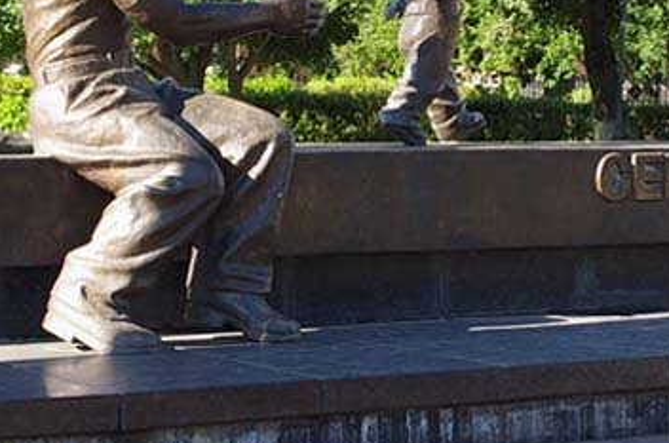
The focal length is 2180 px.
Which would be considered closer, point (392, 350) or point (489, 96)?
point (392, 350)

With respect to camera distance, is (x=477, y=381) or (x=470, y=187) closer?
(x=477, y=381)

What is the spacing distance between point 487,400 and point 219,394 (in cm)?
119

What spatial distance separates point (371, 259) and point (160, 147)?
70.6 inches

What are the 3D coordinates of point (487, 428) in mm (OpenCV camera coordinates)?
(608, 821, 8688)

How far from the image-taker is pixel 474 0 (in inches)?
1486

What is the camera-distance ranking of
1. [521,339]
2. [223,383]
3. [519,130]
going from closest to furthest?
1. [223,383]
2. [521,339]
3. [519,130]

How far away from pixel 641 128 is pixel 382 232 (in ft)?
82.1

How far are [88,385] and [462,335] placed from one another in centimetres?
236

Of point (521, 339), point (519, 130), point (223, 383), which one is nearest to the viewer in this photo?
point (223, 383)

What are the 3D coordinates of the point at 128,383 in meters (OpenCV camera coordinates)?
(-0.75, 0.59, 8.00)

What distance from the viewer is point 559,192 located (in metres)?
10.6

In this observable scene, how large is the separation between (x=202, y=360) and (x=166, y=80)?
5.38 ft

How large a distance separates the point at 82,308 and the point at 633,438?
2333 mm

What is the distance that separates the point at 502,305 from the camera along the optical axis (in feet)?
35.6

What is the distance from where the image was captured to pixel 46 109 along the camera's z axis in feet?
30.3

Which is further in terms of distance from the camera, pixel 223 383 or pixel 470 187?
pixel 470 187

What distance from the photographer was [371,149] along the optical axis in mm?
10096

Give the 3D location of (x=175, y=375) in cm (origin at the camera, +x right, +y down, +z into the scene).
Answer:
(-60, 58, 824)

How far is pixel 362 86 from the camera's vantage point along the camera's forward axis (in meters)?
31.9

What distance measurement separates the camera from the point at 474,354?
355 inches

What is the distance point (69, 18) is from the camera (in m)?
9.15

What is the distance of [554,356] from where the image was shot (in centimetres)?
893
